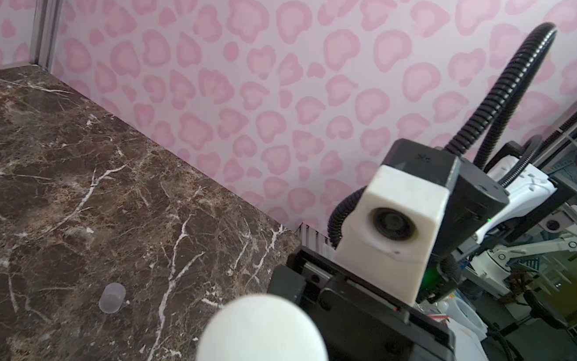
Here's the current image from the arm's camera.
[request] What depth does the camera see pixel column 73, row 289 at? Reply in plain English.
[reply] Relative to the camera, pixel column 73, row 289 sits at a depth of 12.9 in.
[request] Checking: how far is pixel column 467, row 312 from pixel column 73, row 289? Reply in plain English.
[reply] In the real scene, pixel column 467, row 312 and pixel column 73, row 289 are separated by 38.0 in, point to point.
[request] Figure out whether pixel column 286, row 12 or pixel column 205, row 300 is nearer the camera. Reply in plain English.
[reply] In the depth comparison of pixel column 205, row 300 and pixel column 286, row 12, the closer one is pixel column 205, row 300.
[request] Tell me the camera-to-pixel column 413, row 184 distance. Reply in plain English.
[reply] Pixel column 413, row 184 lies at roughly 5.3 in from the camera.
